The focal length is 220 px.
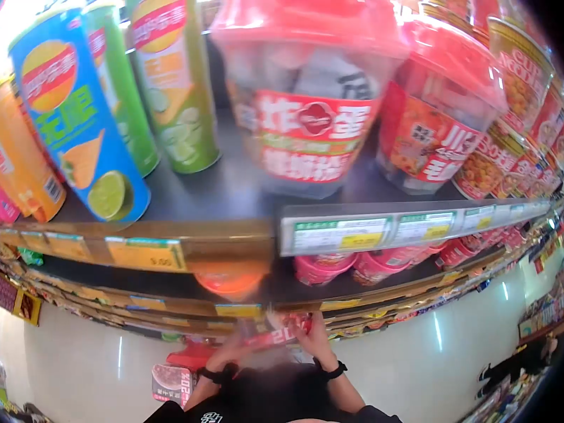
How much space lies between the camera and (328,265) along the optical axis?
324 mm

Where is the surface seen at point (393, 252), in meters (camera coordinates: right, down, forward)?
(0.170, 0.061, 0.293)

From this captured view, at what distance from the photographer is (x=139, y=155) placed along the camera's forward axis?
0.196 metres

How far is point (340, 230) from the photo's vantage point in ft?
0.558

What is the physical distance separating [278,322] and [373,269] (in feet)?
0.866

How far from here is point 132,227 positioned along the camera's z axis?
178mm

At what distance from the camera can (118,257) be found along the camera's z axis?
0.176 m

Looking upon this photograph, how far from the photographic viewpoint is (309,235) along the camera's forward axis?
0.170 metres

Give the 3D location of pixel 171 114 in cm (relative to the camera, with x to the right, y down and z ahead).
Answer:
(-9.8, -8.8, 16.3)

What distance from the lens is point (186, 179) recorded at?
228 mm

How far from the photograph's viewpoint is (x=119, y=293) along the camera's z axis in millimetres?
353

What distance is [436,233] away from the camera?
19.2 centimetres

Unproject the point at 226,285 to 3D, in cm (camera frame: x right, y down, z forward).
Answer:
(-7.6, 10.4, 28.4)
